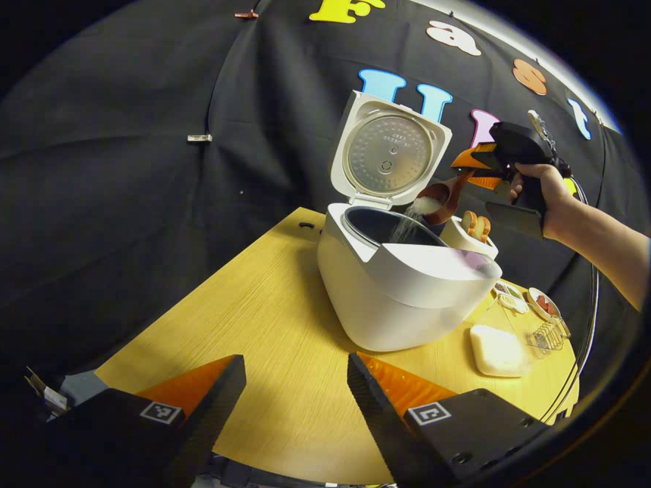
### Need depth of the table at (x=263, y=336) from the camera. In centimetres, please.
31.4

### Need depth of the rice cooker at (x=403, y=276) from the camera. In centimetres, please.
24.5

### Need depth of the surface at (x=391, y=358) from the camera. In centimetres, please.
33.0

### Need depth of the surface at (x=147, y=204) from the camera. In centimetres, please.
57.0

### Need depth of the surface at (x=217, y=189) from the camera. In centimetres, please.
78.4

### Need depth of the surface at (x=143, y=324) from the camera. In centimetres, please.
66.2

